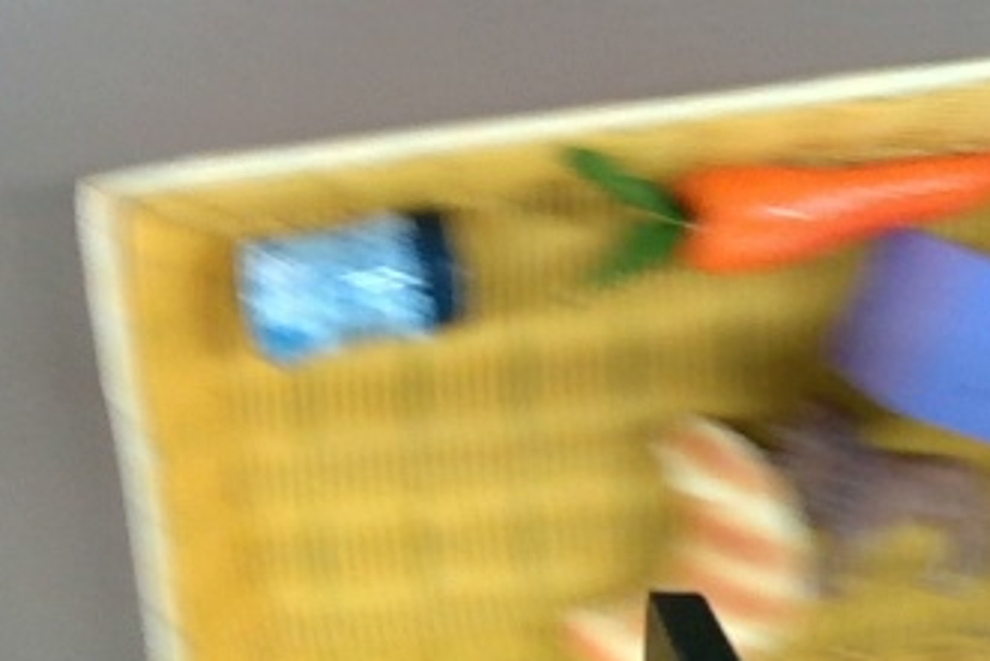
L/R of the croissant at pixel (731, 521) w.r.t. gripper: Right.
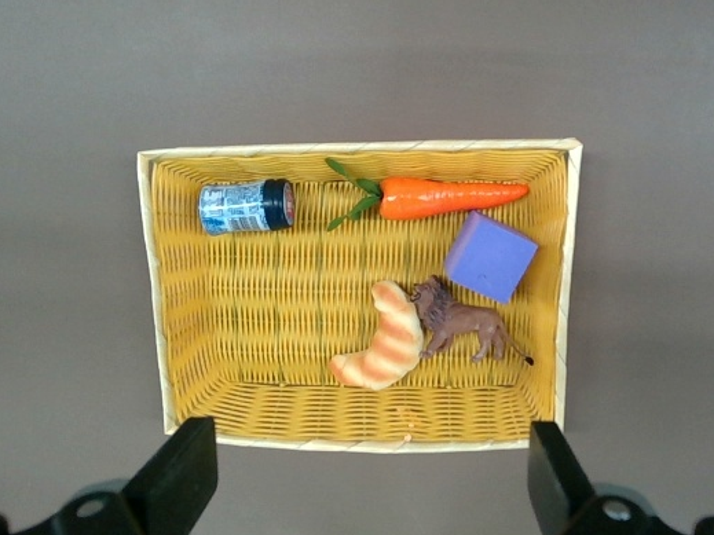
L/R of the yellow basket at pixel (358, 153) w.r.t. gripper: Left.
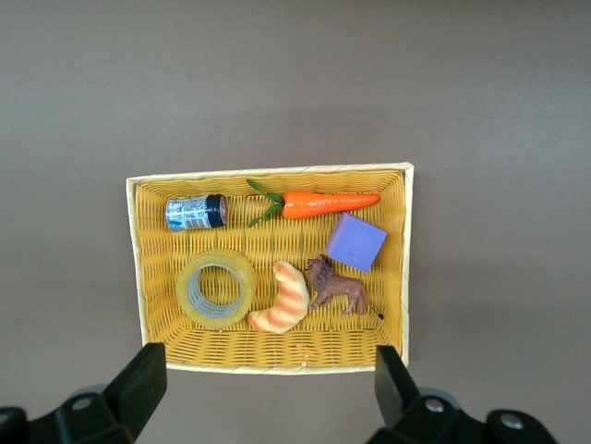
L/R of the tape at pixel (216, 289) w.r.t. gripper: Left.
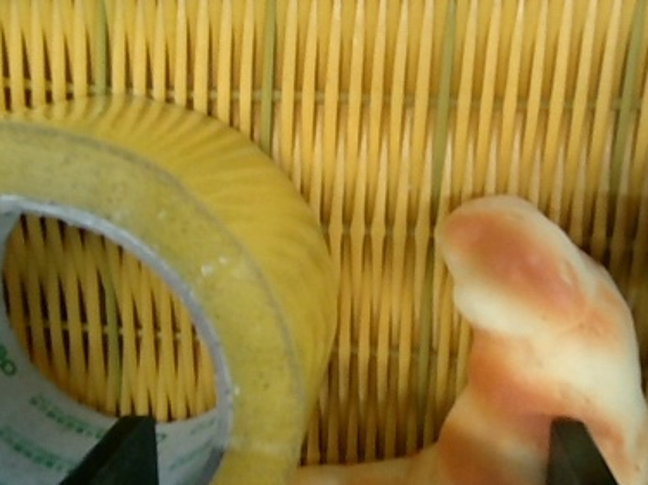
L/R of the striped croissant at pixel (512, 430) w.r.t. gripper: Right.
